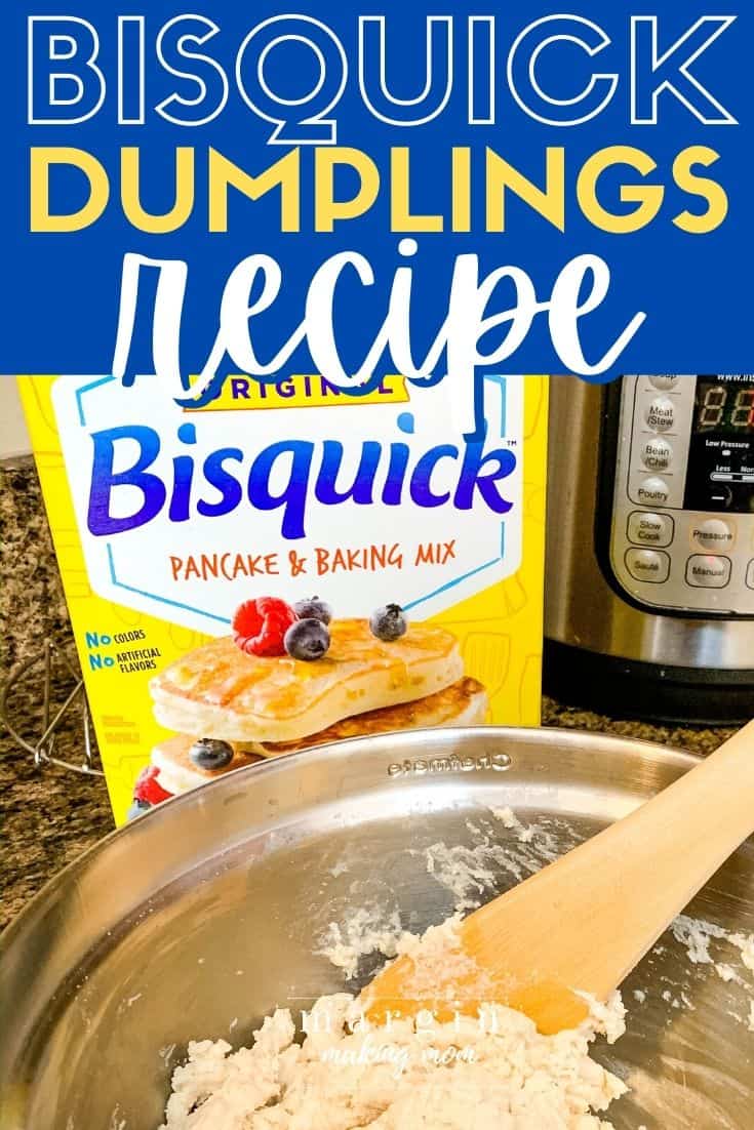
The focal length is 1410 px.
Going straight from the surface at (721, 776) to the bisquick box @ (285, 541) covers 0.187 metres.
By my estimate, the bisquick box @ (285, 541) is 0.552 metres from the camera.
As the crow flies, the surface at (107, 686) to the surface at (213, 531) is 0.075 metres.
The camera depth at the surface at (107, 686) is 0.555 metres.
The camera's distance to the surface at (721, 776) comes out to 0.504 metres.
